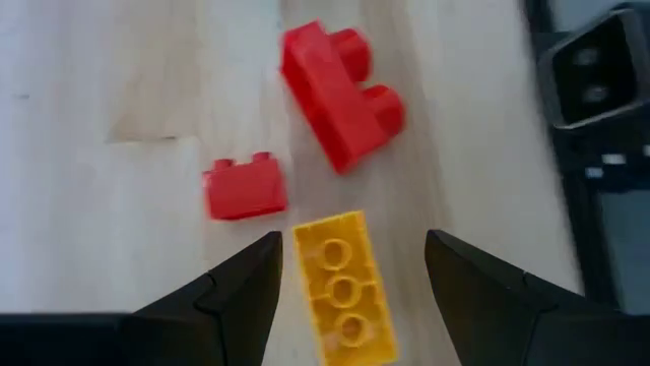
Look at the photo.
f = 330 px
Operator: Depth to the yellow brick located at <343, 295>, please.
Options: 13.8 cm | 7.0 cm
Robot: 13.8 cm
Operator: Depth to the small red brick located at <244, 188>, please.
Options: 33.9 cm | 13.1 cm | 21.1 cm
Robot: 13.1 cm
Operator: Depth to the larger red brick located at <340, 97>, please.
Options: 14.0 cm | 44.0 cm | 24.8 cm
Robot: 14.0 cm
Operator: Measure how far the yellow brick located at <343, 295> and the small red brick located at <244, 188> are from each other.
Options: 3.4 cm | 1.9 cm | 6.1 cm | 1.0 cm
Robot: 6.1 cm
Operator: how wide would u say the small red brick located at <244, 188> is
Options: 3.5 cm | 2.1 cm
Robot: 2.1 cm
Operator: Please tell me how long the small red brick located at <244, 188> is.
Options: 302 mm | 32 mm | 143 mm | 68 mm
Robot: 32 mm
